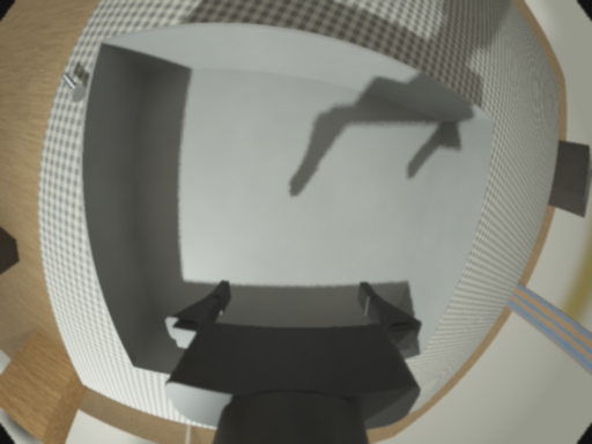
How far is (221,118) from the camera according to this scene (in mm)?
158

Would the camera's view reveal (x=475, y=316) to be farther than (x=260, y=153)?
Yes

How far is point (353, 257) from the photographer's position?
0.711 ft

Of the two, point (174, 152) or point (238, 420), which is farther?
point (174, 152)

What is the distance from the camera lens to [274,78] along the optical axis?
15.5 centimetres

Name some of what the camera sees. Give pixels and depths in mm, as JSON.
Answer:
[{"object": "bin", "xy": [272, 182], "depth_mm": 181}, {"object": "bolt", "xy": [81, 93], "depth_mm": 112}]

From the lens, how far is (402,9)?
0.482 ft

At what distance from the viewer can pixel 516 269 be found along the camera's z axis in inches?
13.15

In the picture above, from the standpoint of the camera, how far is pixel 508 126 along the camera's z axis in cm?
21.6

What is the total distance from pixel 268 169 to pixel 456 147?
18.8 cm

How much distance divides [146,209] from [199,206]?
5.2cm

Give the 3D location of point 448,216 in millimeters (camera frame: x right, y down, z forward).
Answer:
(155, -5, 190)

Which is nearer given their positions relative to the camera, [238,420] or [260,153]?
[238,420]

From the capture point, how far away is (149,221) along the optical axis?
16.9 cm

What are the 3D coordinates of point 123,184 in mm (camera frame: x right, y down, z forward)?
(-140, -30, 140)

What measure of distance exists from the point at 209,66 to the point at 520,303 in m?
1.35

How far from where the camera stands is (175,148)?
157 millimetres

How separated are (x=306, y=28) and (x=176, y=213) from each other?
0.20 metres
